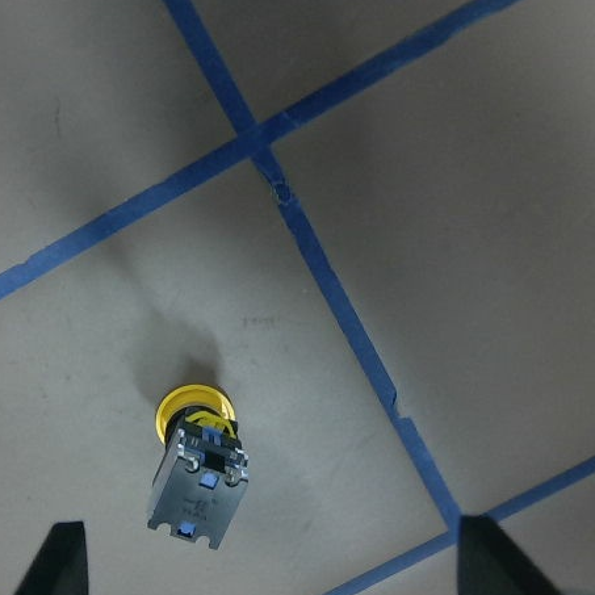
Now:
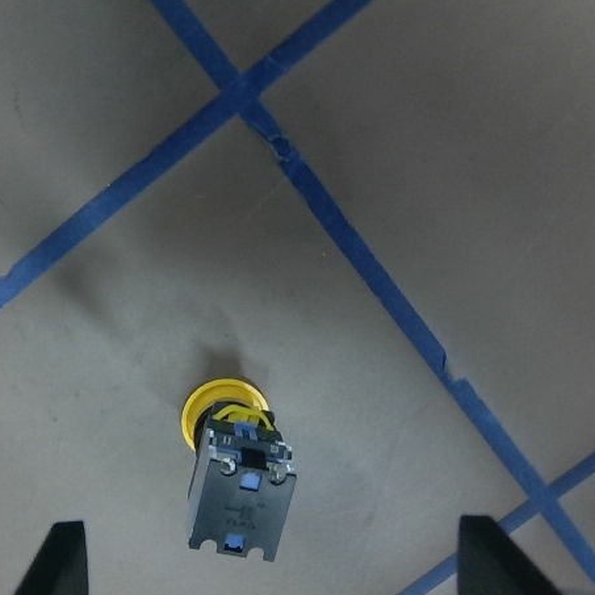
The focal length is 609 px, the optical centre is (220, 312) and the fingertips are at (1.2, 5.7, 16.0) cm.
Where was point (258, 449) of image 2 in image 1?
[219, 454]
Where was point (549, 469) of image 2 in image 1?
[469, 508]
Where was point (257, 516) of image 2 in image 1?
[209, 510]
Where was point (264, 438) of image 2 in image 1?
[226, 444]
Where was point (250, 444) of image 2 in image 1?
[213, 448]
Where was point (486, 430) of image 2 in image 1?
[421, 465]
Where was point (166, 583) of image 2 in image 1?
[119, 554]
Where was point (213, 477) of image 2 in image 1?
[178, 472]
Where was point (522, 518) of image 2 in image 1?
[439, 546]
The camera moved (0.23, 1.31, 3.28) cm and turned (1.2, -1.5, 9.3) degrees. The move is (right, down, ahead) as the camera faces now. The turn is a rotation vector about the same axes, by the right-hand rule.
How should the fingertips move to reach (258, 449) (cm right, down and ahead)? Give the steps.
In image 1: (219, 454)
Lens distortion: small, but the parallax is too slight for a reliable depth
Depth by eye ≈ 20.5 cm
Right of the camera = (x - centre x) × depth / focal length = (258 - 220) × 20.5 / 609 = 1.3 cm
Down from the camera = (y - centre y) × depth / focal length = (449 - 312) × 20.5 / 609 = 4.6 cm
From the fingertips = (right, down, depth) - fingertips = (1.3, 4.6, 20.5) - (1.2, 5.7, 16.0) = (0.1, -1.1, 4.5) cm
Between the fingers? no
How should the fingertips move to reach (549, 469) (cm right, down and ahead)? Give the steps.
In image 1: (469, 508)
Lens distortion: small
Without the rotation = (469, 508) rotated by (-1.2, 1.5, -9.3) degrees = (520, 479)
Shift in x = 520 - 549 = -29 px
Pixels from centre = 520 - 220 = 300 px
Depth = (focal length × move right - pixels from centre × move ahead) / shift = (609 × 0.23 - 300 × 3.28) / (-29) = (140.07 - 984) / (-29) = -843.93 / (-29) = 29.1 cm
Right of the camera = (x - centre x) × depth / focal length = (549 - 220) × 29.1 / 609 = 15.7 cm
Down from the camera = (y - centre y) × depth / focal length = (469 - 312) × 29.1 / 609 = 7.5 cm
From the fingertips = (right, down, depth) - fingertips = (15.7, 7.5, 29.1) - (1.2, 5.7, 16.0) = (14.5, 1.8, 13.1) cm
Between the fingers? no
